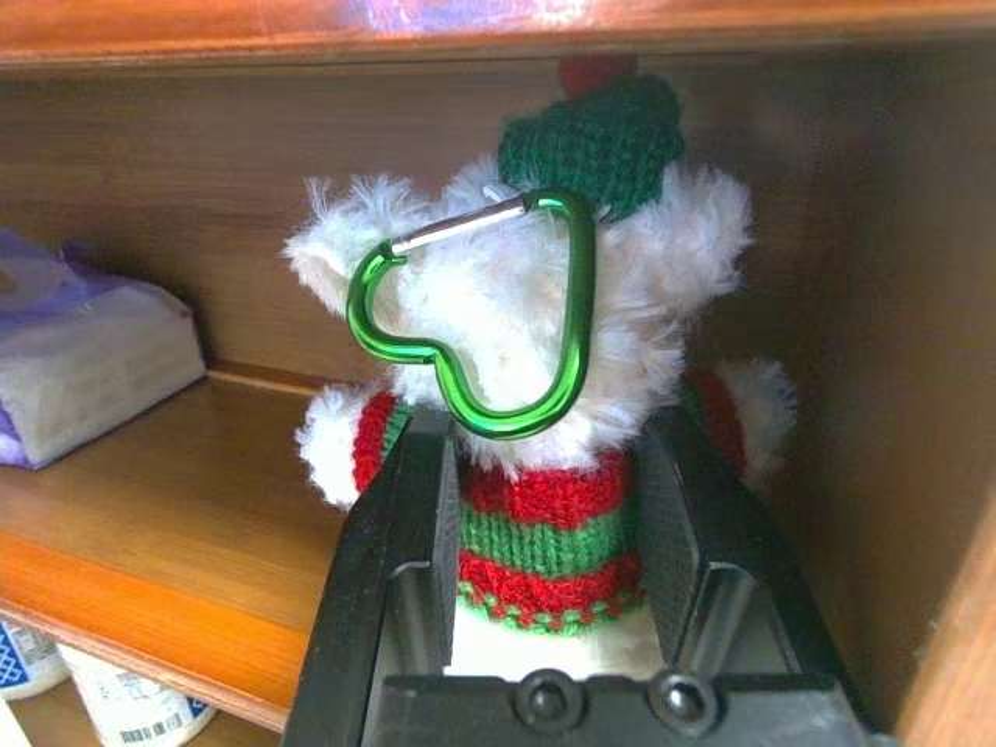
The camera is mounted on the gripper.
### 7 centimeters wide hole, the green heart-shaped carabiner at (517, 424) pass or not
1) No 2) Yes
2

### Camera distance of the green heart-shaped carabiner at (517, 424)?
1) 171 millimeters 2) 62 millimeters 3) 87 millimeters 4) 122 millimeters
3

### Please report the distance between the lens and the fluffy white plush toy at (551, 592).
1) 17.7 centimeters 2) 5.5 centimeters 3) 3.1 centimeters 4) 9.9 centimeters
4

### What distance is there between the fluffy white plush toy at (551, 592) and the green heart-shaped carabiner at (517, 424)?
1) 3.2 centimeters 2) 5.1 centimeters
1

